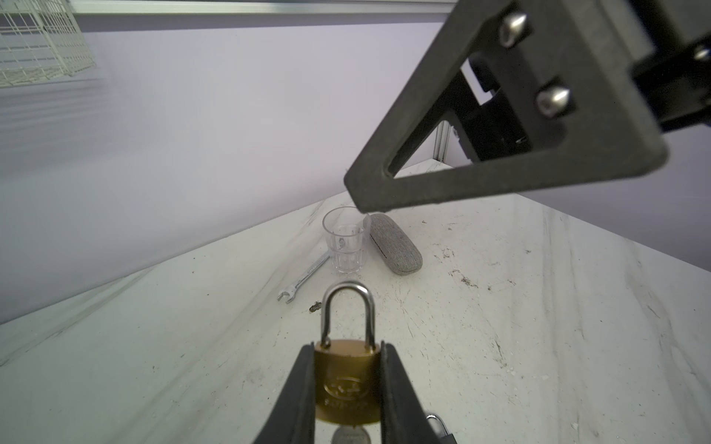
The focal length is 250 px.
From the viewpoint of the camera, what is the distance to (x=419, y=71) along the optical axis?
0.254 feet

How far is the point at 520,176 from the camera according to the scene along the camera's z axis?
0.229ft

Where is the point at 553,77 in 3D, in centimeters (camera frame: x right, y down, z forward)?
(5.2, -3.3, 6.3)

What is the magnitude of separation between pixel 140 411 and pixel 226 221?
34.0 centimetres

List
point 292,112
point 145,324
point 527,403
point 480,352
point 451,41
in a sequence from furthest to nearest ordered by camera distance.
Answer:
point 292,112 → point 145,324 → point 480,352 → point 527,403 → point 451,41

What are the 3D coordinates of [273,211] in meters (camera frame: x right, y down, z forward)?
(-0.188, -0.017, 0.615)

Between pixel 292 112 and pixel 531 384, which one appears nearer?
pixel 531 384

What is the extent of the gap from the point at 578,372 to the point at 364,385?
0.392 metres

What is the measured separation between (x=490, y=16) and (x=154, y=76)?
0.510m

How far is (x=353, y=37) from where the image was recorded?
547 mm

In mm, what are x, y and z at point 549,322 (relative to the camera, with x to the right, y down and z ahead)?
(294, 142, 366)

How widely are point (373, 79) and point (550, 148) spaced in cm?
62.6

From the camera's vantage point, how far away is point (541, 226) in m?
0.540

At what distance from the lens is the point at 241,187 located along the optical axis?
1.809 feet

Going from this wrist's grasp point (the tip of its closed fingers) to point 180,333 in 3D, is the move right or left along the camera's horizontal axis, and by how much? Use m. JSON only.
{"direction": "left", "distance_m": 0.252}

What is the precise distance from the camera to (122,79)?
38.2cm

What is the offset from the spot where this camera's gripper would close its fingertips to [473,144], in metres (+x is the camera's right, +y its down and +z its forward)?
(0.066, -0.087, 0.037)

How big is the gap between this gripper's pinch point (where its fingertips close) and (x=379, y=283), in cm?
34.8

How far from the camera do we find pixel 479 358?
0.329 m

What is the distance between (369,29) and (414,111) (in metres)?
0.599

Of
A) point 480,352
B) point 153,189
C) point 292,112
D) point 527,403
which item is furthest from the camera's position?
point 292,112

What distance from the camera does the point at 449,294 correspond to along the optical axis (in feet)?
1.345

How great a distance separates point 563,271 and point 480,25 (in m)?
0.526

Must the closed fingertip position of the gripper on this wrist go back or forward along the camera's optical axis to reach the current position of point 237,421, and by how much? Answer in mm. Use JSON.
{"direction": "forward", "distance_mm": 192}

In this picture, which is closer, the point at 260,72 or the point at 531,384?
the point at 531,384

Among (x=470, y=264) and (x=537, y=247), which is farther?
(x=537, y=247)

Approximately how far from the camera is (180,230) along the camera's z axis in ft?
1.707
